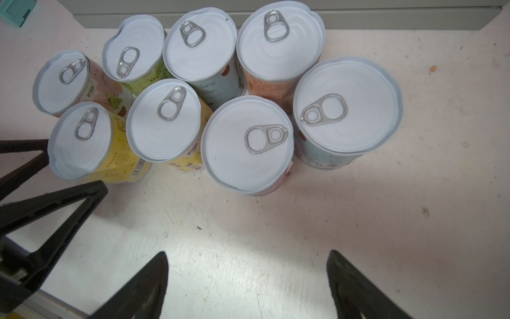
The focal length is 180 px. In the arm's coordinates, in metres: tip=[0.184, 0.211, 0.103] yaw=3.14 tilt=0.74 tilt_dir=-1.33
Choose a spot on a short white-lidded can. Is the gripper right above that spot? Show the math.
Short white-lidded can: pixel (348, 97)
Going straight down, the gripper lands at: (262, 234)
Gap right in the picture ≈ 0.075 m
Gap up in the picture ≈ 0.099 m
Picture right, in the arm's axes = (cos(yaw), sin(yaw)) = (cos(3.14), sin(3.14)) = (-1.000, 0.002)
Picture up, in the arm's axes = (-sin(yaw), cos(yaw)) = (-0.002, -1.000)
Move = gap right × picture right + gap up × picture up = 0.075 × (-1.000, 0.002) + 0.099 × (-0.002, -1.000) = (-0.075, -0.099) m
New position = tip + move = (0.184, 0.211) + (-0.075, -0.099) = (0.109, 0.112) m
Distance to move = √((-0.075)² + (-0.099)²) = 0.124 m
Lined up (within 0.02 m)? 0.124 ≥ 0.02, so no
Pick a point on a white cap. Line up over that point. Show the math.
White cap: pixel (279, 60)
Going straight down, the gripper lands at: (262, 234)
Gap right in the picture ≈ 0.026 m
Gap up in the picture ≈ 0.138 m
Picture right, in the arm's axes = (cos(yaw), sin(yaw)) = (cos(3.14), sin(3.14)) = (-1.000, 0.002)
Picture up, in the arm's axes = (-sin(yaw), cos(yaw)) = (-0.002, -1.000)
Move = gap right × picture right + gap up × picture up = 0.026 × (-1.000, 0.002) + 0.138 × (-0.002, -1.000) = (-0.026, -0.138) m
New position = tip + move = (0.184, 0.211) + (-0.026, -0.138) = (0.158, 0.073) m
Distance to move = √((-0.026)² + (-0.138)²) = 0.140 m
Lined up already (within 0.02 m)? 0.140 ≥ 0.02, so no
